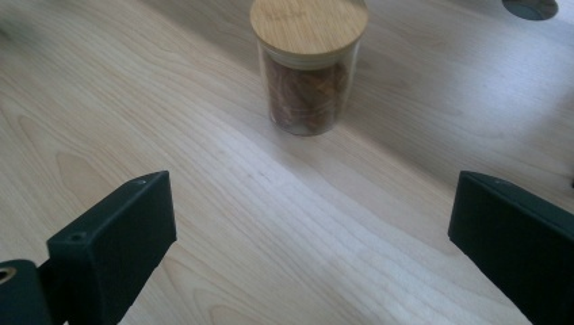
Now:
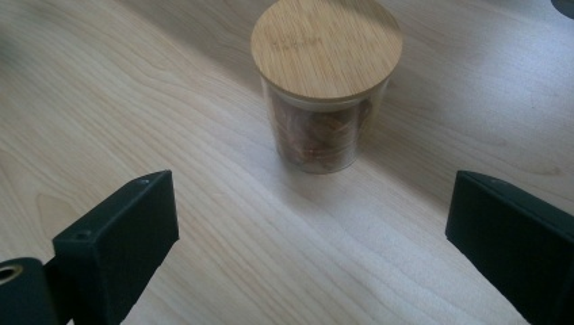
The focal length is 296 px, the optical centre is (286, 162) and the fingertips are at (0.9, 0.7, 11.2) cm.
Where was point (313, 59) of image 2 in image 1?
[299, 26]
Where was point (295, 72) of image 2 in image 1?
[284, 35]
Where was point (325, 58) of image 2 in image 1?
[308, 26]
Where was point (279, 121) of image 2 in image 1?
[271, 82]
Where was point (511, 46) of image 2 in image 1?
[467, 37]
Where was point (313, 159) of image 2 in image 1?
[299, 119]
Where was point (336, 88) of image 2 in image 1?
[315, 47]
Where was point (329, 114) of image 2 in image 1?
[312, 73]
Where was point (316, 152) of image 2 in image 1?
[301, 111]
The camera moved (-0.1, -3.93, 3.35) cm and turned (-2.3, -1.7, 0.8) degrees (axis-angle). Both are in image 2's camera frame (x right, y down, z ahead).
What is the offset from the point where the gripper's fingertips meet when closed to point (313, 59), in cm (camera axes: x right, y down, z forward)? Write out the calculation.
In image 1: (299, 26)
Lens distortion: small
Corrected for the turn = (299, 26) rotated by (2.3, 1.7, -0.8) degrees = (306, 11)
Shift in y = 11 - 59 = -48 px
Pixels from centre = 11 - 162 = -151 px
Depth = (focal length * move down - pixels from centre * move ahead) / shift = (296 * (-3.93) - (-151) * 3.35) / (-48) = (-1163.28 - (-505.85)) / (-48) = -657.43 / (-48) = 13.7 cm
Right of the camera = (x - centre x) * depth / focal length = (313 - 286) * 13.7 / 296 = 1.2 cm
Down from the camera = (y - centre y) * depth / focal length = (59 - 162) * 13.7 / 296 = -4.8 cm
From the fingertips = (right, down, depth) - fingertips = (1.2, -4.8, 13.7) - (0.9, 0.7, 11.2) = (0.3, -5.5, 2.5) cm
Between the fingers? no
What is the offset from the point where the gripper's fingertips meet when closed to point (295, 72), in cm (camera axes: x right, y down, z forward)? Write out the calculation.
In image 1: (284, 35)
Lens distortion: small
Corrected for the turn = (284, 35) rotated by (2.3, 1.7, -0.8) degrees = (291, 21)
Shift in y = 21 - 72 = -51 px
Pixels from centre = 21 - 162 = -141 px
Depth = (focal length * move down - pixels from centre * move ahead) / shift = (296 * (-3.93) - (-141) * 3.35) / (-51) = (-1163.28 - (-472.35)) / (-51) = -690.93 / (-51) = 13.5 cm
Right of the camera = (x - centre x) * depth / focal length = (295 - 286) * 13.5 / 296 = 0.4 cm
Down from the camera = (y - centre y) * depth / focal length = (72 - 162) * 13.5 / 296 = -4.1 cm
From the fingertips = (right, down, depth) - fingertips = (0.4, -4.1, 13.5) - (0.9, 0.7, 11.2) = (-0.5, -4.8, 2.3) cm
Between the fingers? no
